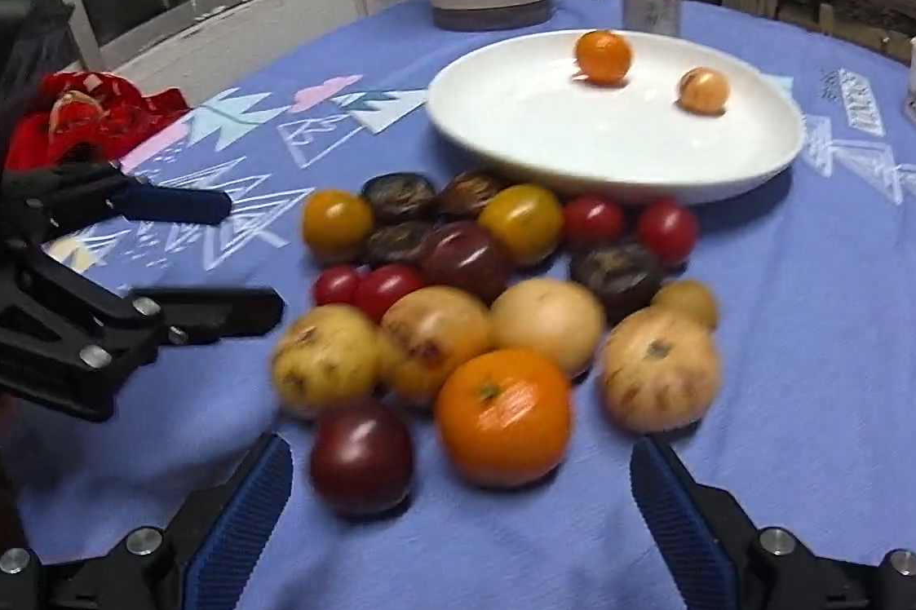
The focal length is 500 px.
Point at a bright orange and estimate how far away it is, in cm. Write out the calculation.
Position in the image: (506, 406)
Opposite edges: (503, 350), (503, 488)
Apparent size = 488 - 350 = 138 px
Real size: about 4.5 cm
Depth = focal length * real size / apparent size = 500 * 4.5 / 138 = 16.3 cm
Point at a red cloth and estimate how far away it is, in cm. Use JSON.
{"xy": [80, 116], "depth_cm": 61.5}
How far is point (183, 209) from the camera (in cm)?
21.1
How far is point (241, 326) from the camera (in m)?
0.156
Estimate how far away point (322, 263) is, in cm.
26.4
